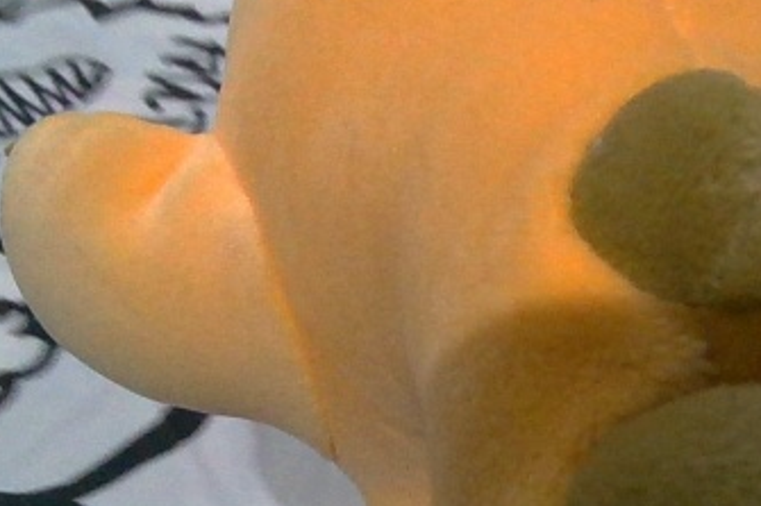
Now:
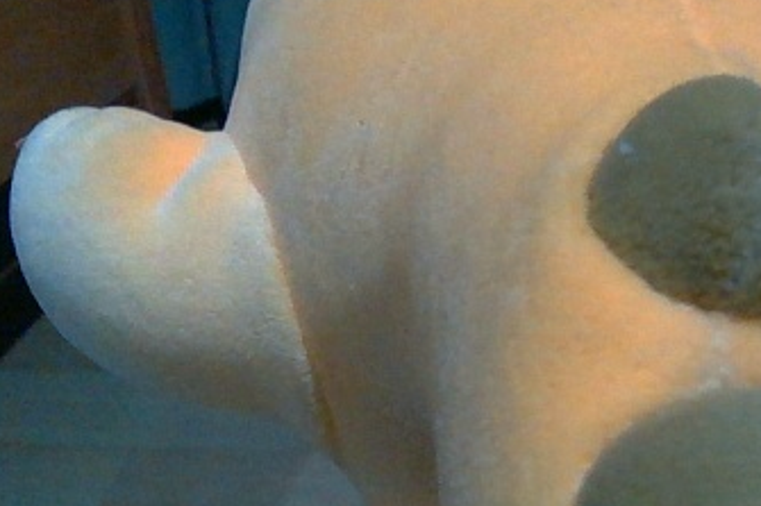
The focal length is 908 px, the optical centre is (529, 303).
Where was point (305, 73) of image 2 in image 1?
moved
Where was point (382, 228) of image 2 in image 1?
moved
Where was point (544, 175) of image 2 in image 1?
moved
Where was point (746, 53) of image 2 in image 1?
moved
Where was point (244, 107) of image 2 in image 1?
moved
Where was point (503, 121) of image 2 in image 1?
moved
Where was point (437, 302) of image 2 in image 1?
moved
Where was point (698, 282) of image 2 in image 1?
moved
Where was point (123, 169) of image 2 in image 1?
moved
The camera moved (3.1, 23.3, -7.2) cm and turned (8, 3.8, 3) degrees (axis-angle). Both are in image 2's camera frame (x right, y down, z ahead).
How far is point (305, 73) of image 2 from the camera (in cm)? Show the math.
Same point in image 1: it moved, so can't triangulate
Estimated depth ~ 11.1 cm
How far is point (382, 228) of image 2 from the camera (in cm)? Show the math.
Same point in image 1: it moved, so can't triangulate
Estimated depth ~ 9.6 cm
